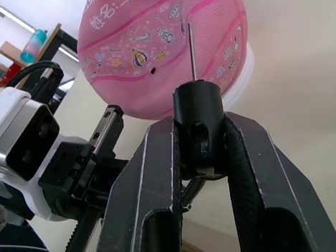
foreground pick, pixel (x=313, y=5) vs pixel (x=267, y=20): pixel (x=313, y=5)
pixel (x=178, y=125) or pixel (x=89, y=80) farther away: pixel (x=89, y=80)
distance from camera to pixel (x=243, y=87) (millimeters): 272
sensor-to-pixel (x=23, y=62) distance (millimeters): 1545
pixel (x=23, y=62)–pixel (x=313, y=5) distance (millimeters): 1616
